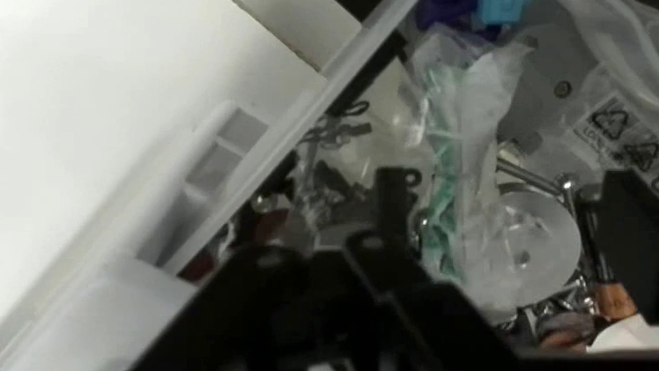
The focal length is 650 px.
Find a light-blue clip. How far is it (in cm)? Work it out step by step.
Pixel: (503, 3)
Endpoints: (477, 6), (524, 6)
Apparent size = 524 - 477 = 47 px
True size: about 1.4 cm
Distance from the camera = focal length * true size / apparent size = 650 * 1.4 / 47 = 19.4 cm
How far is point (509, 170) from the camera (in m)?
0.217
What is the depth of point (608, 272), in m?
0.234
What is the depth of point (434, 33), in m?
0.197
